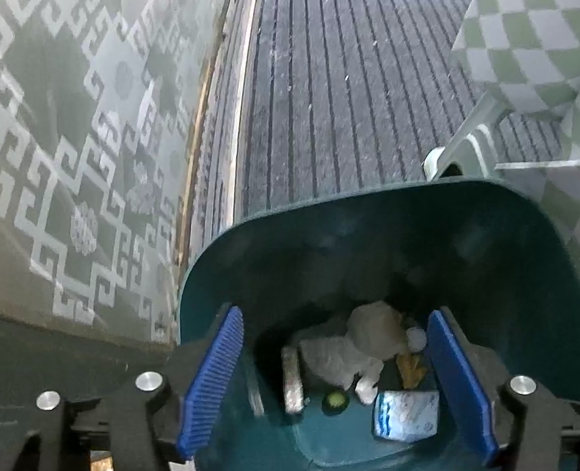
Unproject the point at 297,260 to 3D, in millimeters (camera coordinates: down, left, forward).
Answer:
(17, -5, 246)

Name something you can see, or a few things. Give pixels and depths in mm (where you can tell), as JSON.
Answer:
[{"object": "yellow scrap", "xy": [410, 368], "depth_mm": 397}, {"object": "teal trash bin", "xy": [513, 276], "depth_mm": 223}, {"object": "frosted patterned glass door", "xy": [39, 62]}, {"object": "striped grey carpet", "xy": [353, 62], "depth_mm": 606}, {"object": "blue-white wrapper", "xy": [406, 414], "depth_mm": 369}]

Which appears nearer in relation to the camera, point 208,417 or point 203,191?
point 208,417

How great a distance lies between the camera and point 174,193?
1.094 feet

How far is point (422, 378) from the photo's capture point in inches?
15.46

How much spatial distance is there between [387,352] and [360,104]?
39.4 cm

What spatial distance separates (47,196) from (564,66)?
331 mm

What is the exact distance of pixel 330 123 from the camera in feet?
1.831

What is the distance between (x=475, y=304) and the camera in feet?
0.940

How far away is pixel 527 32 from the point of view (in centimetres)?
18.8

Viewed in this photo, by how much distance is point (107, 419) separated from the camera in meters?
0.070

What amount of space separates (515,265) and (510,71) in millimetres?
153

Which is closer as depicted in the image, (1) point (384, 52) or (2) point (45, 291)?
(2) point (45, 291)

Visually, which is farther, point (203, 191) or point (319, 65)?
point (319, 65)

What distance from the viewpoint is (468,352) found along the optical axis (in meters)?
0.085

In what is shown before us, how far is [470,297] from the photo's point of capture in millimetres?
291

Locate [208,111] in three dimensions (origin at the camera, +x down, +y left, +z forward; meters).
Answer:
(-0.150, 0.103, 0.421)

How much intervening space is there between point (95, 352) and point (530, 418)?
0.676 ft
